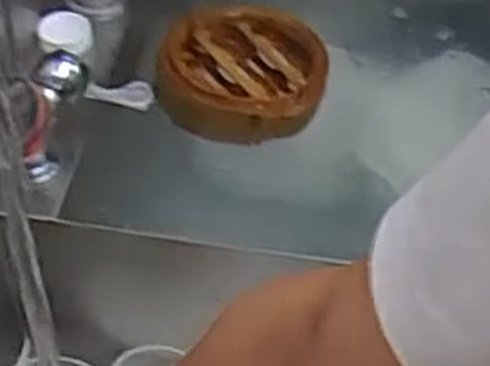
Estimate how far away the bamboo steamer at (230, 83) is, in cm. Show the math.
Endpoints: (155, 75), (328, 75)
True size ≈ 14.8 cm
Size in pixels = 328 - 155 = 173 px
Focal length ≈ 950 px
Distance = focal length · true size / size in pixels = 950 · 14.8 / 173 = 81.3 cm
